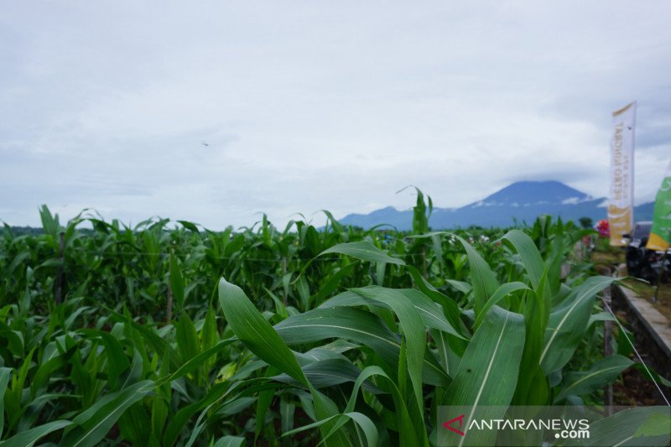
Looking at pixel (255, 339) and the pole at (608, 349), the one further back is the pole at (608, 349).
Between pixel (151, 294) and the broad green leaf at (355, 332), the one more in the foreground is the broad green leaf at (355, 332).
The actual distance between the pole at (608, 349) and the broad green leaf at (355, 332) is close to 195 centimeters.
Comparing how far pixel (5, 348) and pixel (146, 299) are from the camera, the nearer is pixel (5, 348).
